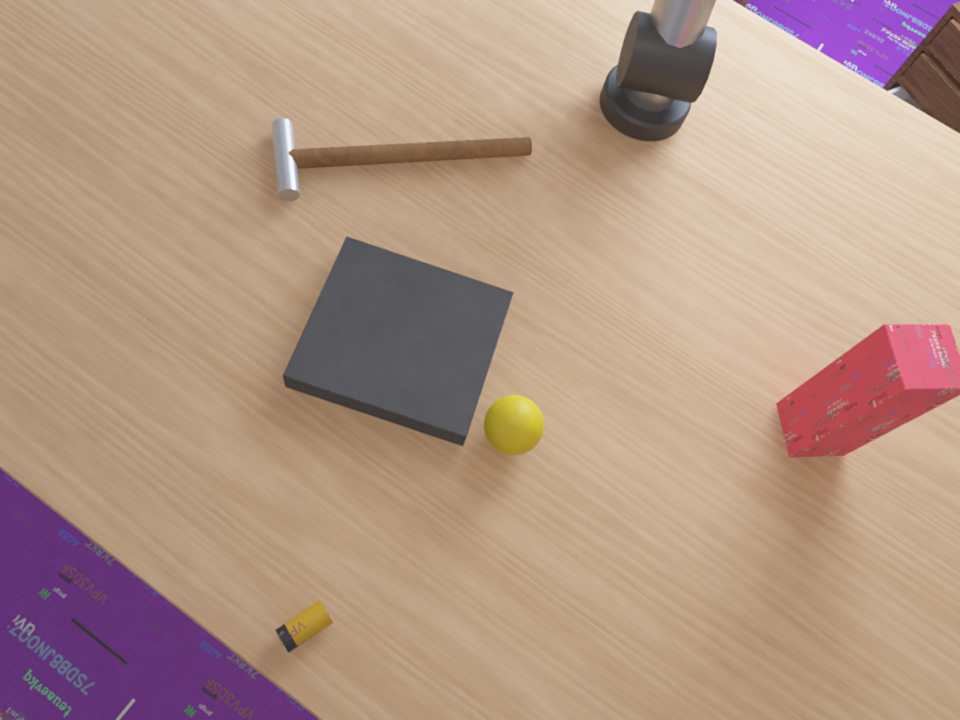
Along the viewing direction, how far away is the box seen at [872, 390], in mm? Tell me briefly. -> That's 773mm.
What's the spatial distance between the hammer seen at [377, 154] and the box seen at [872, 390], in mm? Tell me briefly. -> approx 641mm
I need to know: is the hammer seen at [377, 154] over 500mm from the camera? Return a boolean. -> true
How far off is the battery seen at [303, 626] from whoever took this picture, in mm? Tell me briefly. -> About 747mm from the camera.
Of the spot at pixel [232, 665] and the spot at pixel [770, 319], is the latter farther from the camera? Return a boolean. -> false
